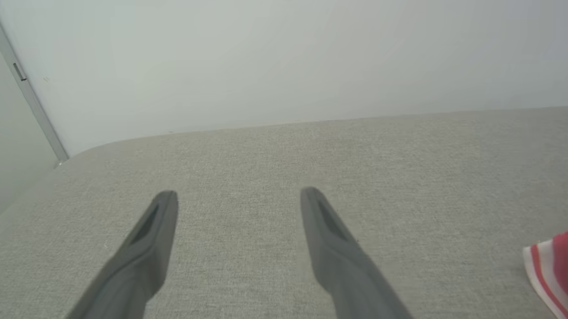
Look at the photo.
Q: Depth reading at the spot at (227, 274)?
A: 22.5 cm
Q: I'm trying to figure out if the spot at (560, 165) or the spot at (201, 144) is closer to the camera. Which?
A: the spot at (560, 165)
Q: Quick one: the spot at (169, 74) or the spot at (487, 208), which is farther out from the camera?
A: the spot at (169, 74)
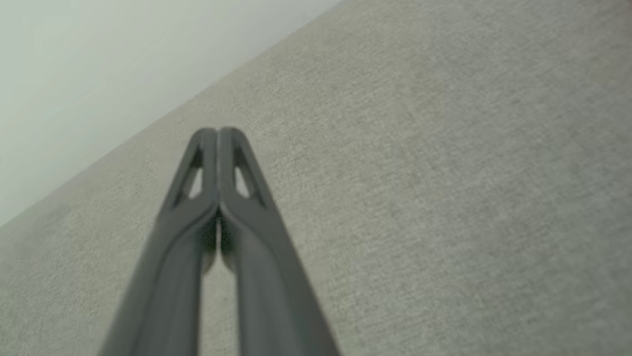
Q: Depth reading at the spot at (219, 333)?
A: 24.3 cm
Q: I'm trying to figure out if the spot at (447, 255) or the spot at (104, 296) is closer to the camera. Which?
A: the spot at (447, 255)
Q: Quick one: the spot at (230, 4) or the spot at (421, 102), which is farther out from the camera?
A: the spot at (230, 4)
